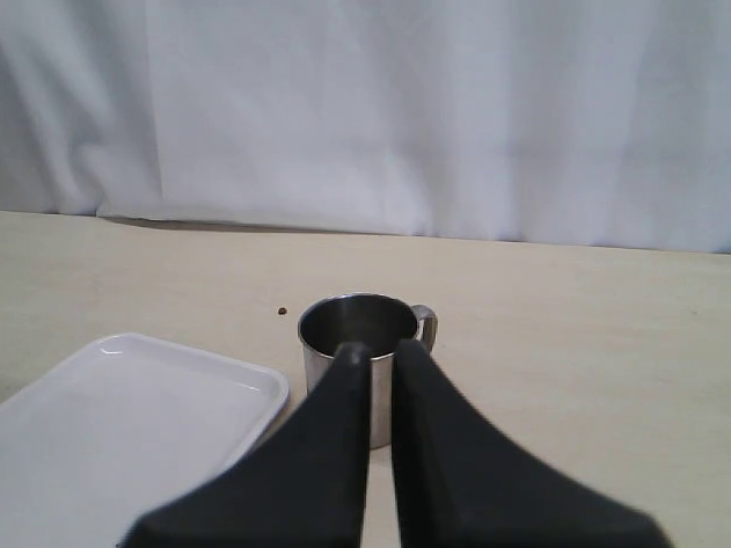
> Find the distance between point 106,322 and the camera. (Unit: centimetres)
56.8 centimetres.
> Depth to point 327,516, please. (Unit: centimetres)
5.6 centimetres.
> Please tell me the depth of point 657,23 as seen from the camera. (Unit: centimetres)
57.9 centimetres.
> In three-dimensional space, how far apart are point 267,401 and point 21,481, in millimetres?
169 millimetres.
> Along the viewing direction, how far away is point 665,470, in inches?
15.5 inches.
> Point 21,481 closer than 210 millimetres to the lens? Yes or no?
No.
